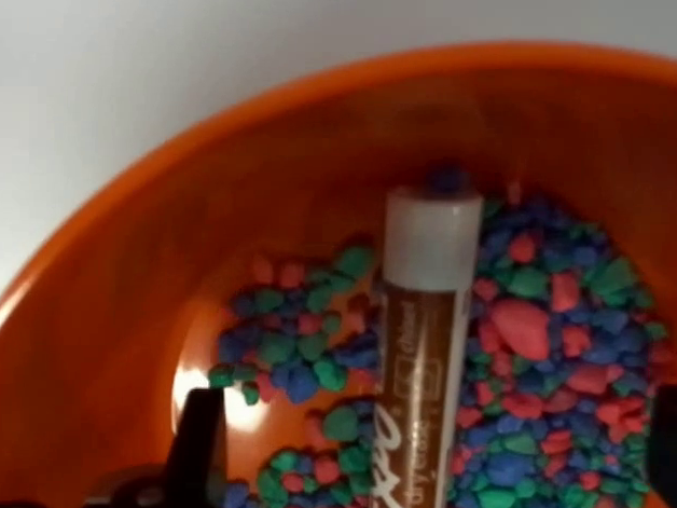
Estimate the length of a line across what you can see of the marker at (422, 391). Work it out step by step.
Real size ≈ 1.6 cm
Edge pixels: (379, 386), (457, 396)
Size in pixels = √((457 - 379)² + (396 - 386)²) = 79 px
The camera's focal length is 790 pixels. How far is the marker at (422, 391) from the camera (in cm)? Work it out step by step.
Distance from the camera = focal length × real size / size in pixels = 790 × 1.6 / 79 = 16.0 cm
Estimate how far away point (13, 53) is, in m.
0.157
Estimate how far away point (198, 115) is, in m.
0.163
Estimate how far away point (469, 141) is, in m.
0.156
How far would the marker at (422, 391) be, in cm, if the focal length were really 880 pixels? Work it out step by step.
Distance from the camera = focal length × real size / size in pixels = 880 × 1.6 / 79 = 17.8 cm
